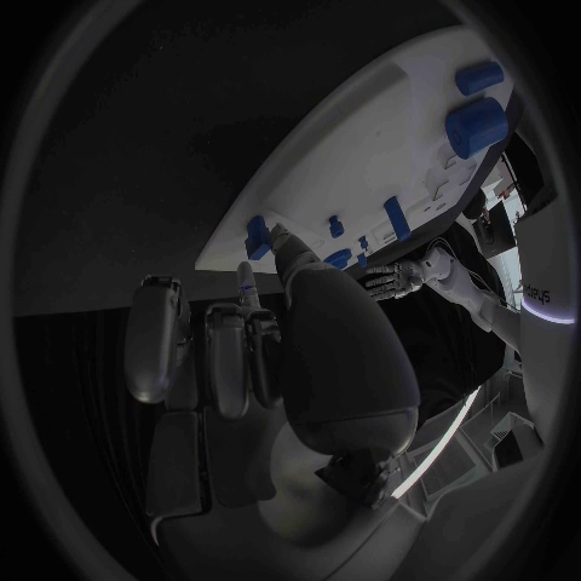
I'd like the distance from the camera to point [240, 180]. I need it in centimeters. Roughly 10.3 centimeters
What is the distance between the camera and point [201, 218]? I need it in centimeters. Roughly 11.8 centimeters
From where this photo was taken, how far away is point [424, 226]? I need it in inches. Roughly 13.4 inches
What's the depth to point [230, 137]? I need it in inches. Roughly 2.9 inches
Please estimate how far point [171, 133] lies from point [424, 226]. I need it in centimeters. Roughly 53.1 centimeters
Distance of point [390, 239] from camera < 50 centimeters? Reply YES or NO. YES
